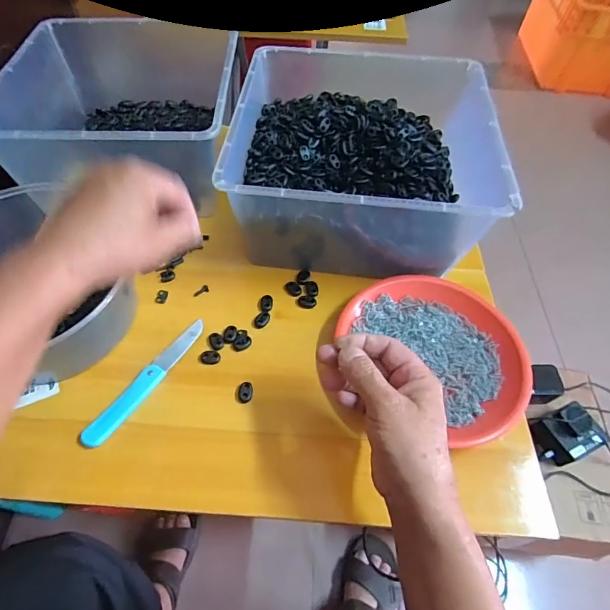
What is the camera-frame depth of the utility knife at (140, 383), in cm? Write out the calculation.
Edge pixels: (203, 322), (82, 446)
True size across the line of sight ≈ 18.3 cm
Size in pixels = √((203 - 82)² + (446 - 322)²) = 173 px
Focal length ≈ 410 px
Depth = focal length · true size / size in pixels = 410 · 18.3 / 173 = 43.4 cm
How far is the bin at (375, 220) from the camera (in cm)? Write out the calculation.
Edge pixels: (213, 183), (518, 183)
True size across the line of sight ≈ 39.5 cm
Size in pixels = 518 - 213 = 305 px
Depth = focal length · true size / size in pixels = 410 · 39.5 / 305 = 53.1 cm
